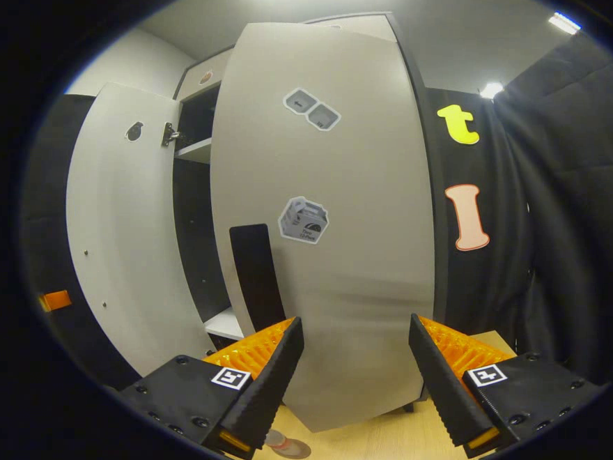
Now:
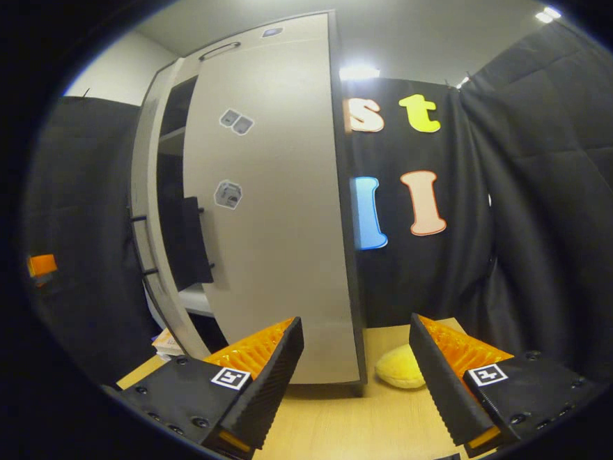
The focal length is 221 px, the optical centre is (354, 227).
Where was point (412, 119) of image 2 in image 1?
[452, 130]
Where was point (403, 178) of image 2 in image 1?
[447, 192]
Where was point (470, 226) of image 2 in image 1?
[510, 241]
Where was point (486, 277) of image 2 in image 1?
[524, 291]
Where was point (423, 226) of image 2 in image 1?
[467, 241]
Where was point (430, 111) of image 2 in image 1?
[468, 122]
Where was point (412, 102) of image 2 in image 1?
[449, 112]
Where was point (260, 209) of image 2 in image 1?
[344, 234]
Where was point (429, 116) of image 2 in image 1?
[467, 127]
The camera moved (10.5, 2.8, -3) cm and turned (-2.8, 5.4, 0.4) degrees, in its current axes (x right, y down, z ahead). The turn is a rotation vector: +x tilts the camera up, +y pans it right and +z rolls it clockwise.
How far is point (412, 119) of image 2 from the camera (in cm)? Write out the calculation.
Match in image 1: (452, 130)
Lens distortion: too large to triangulate
Depth by eye ≈ 101.2 cm
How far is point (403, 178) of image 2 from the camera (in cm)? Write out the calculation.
Match in image 1: (447, 192)
Lens distortion: too large to triangulate
Depth by eye ≈ 97.5 cm
